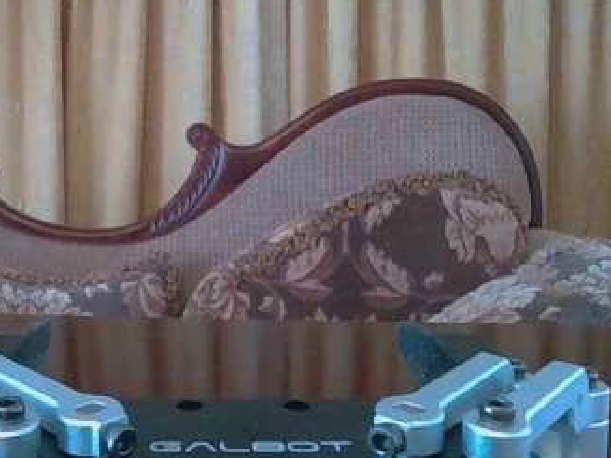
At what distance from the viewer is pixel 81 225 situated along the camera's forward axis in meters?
2.33

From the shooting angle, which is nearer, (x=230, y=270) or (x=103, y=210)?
(x=230, y=270)

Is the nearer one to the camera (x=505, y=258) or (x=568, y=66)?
(x=505, y=258)

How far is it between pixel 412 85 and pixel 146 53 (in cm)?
90.3

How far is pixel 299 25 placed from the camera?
2300 millimetres

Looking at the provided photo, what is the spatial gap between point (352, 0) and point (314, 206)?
2.895ft

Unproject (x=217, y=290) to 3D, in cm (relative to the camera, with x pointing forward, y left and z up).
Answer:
(153.8, 18.6, -12.8)

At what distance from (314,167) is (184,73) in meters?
0.72

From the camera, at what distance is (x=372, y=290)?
1540mm

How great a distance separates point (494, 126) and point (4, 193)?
150.1cm

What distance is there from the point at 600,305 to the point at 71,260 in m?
1.11

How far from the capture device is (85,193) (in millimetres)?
2320

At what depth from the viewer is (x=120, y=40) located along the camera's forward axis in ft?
7.34

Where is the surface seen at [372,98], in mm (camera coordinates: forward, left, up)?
(1788, -158, 317)

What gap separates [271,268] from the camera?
1556 millimetres

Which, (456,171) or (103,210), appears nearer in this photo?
(456,171)

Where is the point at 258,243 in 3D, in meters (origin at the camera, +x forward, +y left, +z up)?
(1.622, 0.106, -0.031)

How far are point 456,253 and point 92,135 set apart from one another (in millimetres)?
1287

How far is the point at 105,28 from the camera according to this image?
2.25 meters

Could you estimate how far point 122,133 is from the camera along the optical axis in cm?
227.1

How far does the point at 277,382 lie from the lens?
0.49 m
